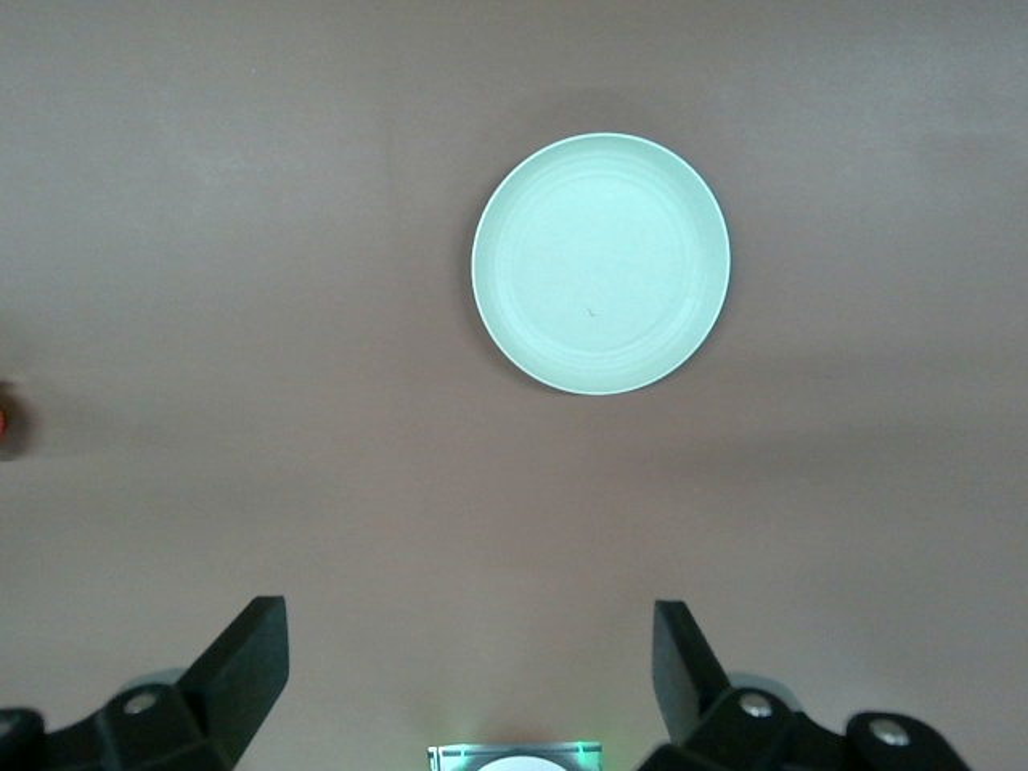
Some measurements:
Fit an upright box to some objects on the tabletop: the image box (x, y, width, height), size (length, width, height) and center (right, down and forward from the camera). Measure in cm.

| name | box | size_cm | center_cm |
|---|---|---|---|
| light green plate | [472, 133, 257, 262] | [21.9, 21.7, 1.9] | [7.8, -10.4, 55.5] |

